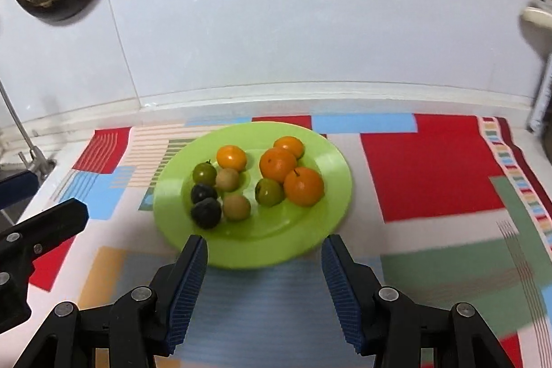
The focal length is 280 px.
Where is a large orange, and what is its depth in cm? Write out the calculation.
Pixel: (276, 162)
Edge pixels: (265, 177), (287, 150)
Size in the image = sqrt((287 - 265)^2 + (177 - 150)^2) = 35 px
Actual size: about 3.7 cm
Depth = focal length * actual size / size in the image = 280 * 3.7 / 35 = 29.6 cm
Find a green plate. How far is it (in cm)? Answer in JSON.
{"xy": [278, 233], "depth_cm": 25.1}
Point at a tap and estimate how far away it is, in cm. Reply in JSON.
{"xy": [39, 164], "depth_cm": 39.0}
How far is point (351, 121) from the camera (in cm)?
37.5
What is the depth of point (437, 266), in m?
0.21
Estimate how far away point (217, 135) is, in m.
0.37
